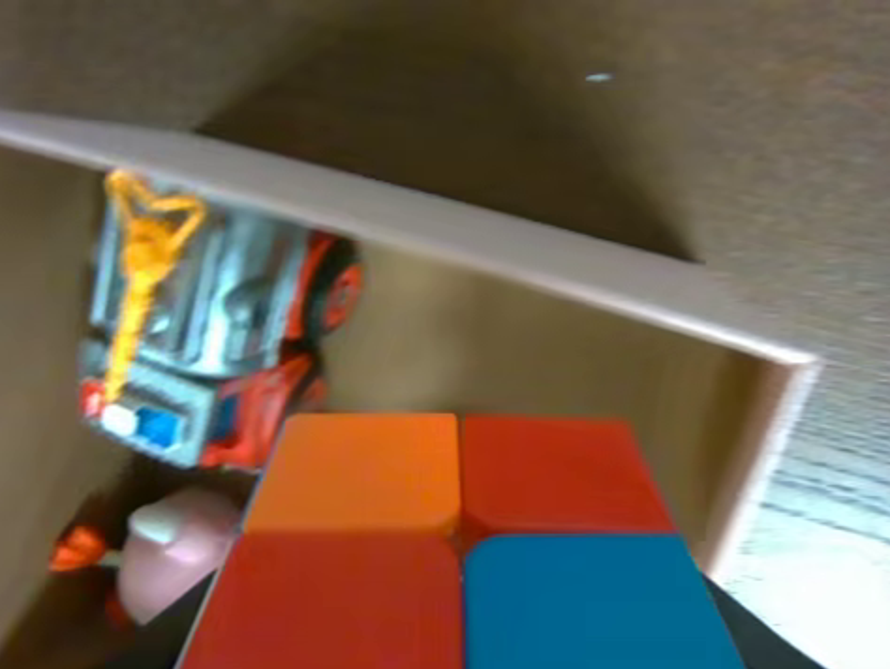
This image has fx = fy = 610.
[request] How far are the pincers' tips from the box near 526,318? Tell me briefly.
[reply] roughly 4.9 in
